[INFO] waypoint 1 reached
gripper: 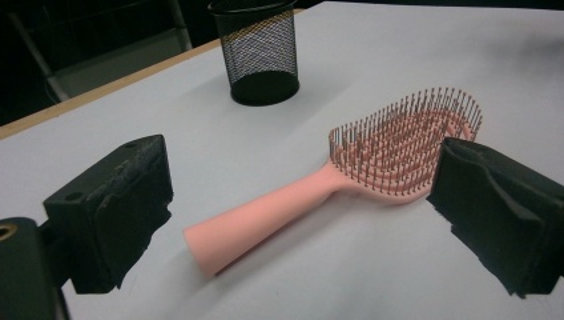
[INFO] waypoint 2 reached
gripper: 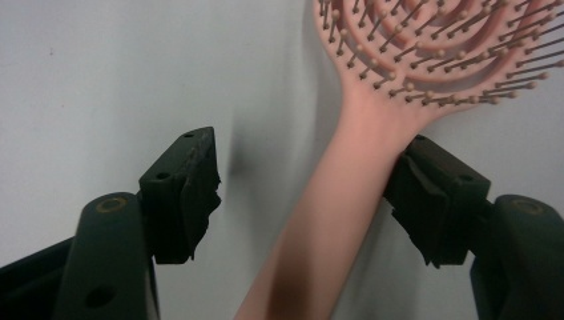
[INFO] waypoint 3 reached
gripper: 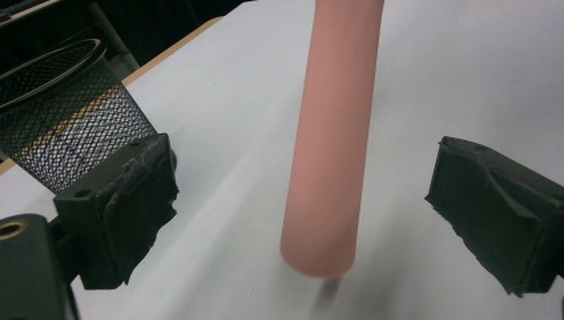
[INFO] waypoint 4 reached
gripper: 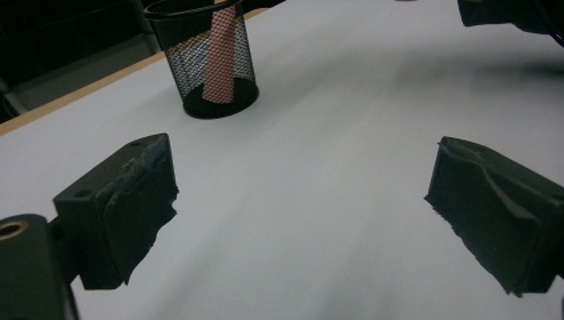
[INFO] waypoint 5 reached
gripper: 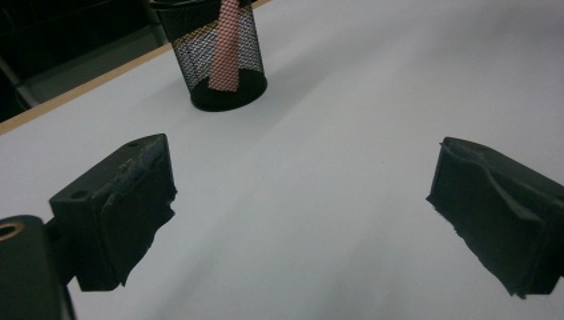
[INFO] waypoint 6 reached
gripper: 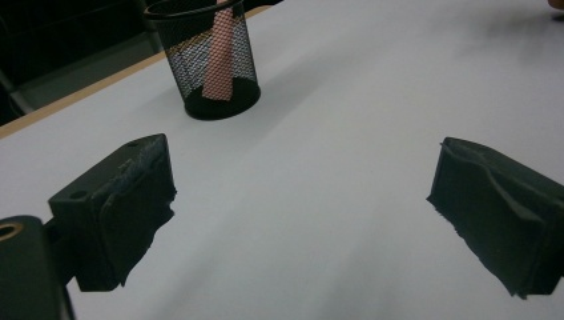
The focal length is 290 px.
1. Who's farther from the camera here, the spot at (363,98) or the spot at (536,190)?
spot at (363,98)
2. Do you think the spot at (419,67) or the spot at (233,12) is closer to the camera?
spot at (233,12)
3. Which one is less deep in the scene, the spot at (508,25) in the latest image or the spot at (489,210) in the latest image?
spot at (489,210) in the latest image
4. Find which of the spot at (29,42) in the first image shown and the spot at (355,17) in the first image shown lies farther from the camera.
spot at (29,42) in the first image shown
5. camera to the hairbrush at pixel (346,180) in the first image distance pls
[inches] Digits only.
7.5
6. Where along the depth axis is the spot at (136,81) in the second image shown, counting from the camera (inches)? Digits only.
4.5
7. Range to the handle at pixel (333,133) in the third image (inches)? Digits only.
4.2
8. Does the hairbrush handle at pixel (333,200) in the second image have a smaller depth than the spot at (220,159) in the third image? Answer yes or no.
Yes
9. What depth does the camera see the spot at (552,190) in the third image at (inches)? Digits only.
2.4
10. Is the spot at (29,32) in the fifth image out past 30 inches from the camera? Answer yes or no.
Yes
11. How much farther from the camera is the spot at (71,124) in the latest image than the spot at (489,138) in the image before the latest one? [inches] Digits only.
4.7
